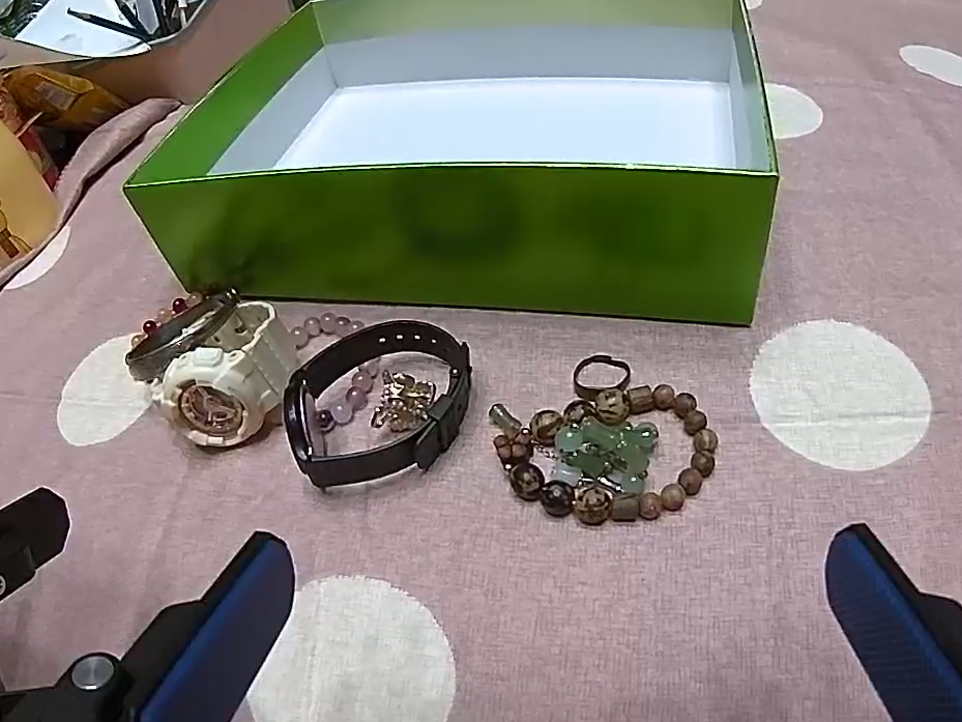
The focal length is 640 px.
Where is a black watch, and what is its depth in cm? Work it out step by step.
Pixel: (425, 443)
Endpoints: (285, 420), (470, 383)
Size in pixels = √((470 − 285)² + (420 − 383)²) = 189 px
Physical size ≈ 6.5 cm
Distance = focal length × physical size ÷ size in pixels = 640 × 6.5 ÷ 189 = 22.0 cm
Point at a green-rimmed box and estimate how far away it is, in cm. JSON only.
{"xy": [540, 139], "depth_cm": 33.6}
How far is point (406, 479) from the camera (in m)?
0.216
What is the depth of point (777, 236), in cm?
27.6
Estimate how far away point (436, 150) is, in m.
0.339
